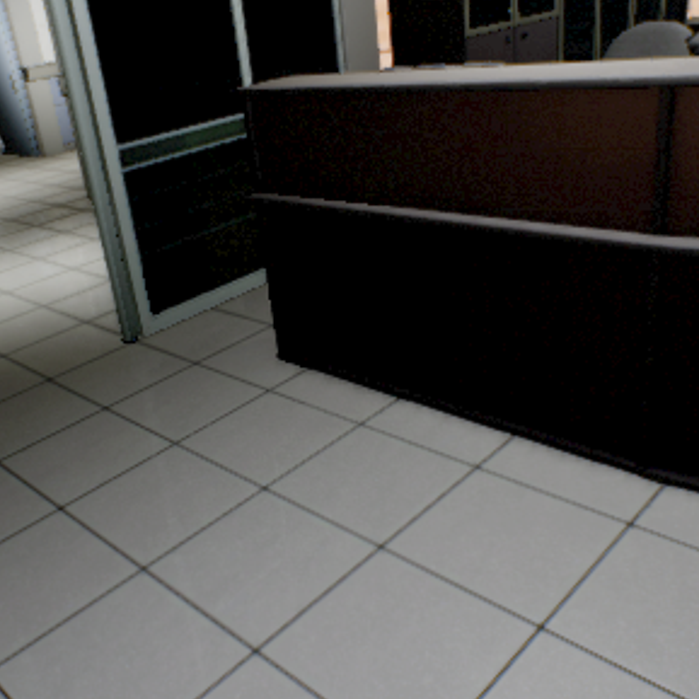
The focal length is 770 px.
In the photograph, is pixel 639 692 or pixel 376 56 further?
pixel 376 56

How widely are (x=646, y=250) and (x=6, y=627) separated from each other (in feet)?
6.67

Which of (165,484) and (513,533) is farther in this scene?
(165,484)

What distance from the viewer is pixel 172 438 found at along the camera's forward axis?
116 inches

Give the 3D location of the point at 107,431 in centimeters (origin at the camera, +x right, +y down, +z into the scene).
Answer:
(-99, 33, 305)

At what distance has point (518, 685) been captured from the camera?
1839mm

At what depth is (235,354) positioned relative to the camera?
361 centimetres

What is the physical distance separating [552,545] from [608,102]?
122 cm

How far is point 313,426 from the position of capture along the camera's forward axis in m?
2.95

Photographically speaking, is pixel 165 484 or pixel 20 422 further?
pixel 20 422

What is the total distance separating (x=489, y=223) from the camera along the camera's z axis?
2.45m

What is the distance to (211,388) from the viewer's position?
3.32 m

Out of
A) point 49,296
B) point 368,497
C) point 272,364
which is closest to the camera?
point 368,497

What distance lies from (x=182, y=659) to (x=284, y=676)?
0.27 m

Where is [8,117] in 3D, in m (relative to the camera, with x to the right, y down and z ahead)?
(-4.61, -3.12, 9.88)

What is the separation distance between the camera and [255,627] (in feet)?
6.70

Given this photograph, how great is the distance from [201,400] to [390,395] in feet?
2.60

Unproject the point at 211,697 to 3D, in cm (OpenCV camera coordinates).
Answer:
(-34, 83, 185)

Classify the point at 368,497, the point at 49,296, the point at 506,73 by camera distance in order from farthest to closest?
the point at 49,296 → the point at 368,497 → the point at 506,73

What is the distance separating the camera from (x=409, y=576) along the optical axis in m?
2.18

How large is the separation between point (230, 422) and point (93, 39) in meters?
1.84

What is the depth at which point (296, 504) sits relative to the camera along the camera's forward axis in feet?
8.26

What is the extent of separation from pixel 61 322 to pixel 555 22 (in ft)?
12.1
